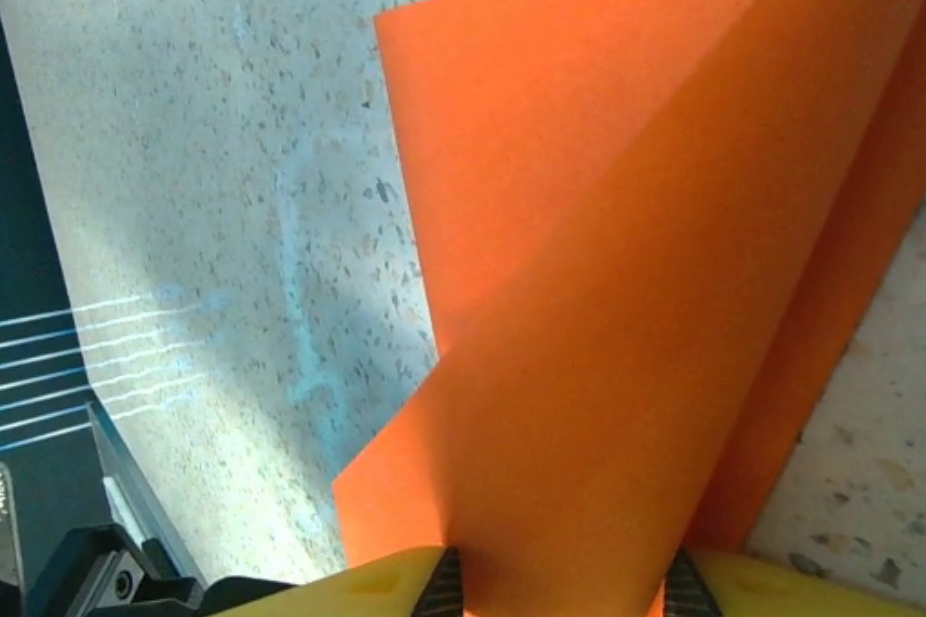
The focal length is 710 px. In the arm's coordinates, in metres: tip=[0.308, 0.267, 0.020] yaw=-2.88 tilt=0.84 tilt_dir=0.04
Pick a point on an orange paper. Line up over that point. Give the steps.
Orange paper: pixel (667, 182)
Going straight down, the gripper lands at: (568, 579)
Gap right in the image ≈ 0.012 m
Gap up in the image ≈ 0.053 m
Image right, in the arm's axes = (cos(yaw), sin(yaw)) = (cos(-2.88), sin(-2.88)) = (-0.966, -0.259)
Image up, in the arm's axes = (-sin(yaw), cos(yaw)) = (0.259, -0.966)
Move = gap right × image right + gap up × image up = 0.012 × (-0.966, -0.259) + 0.053 × (0.259, -0.966) = (0.002, -0.054) m
New position = tip + move = (0.308, 0.267) + (0.002, -0.054) = (0.310, 0.213) m
Distance to move = √(0.002² + (-0.054)²) = 0.054 m
Already lined up (within 0.02 m)? 0.054 ≥ 0.02, so no
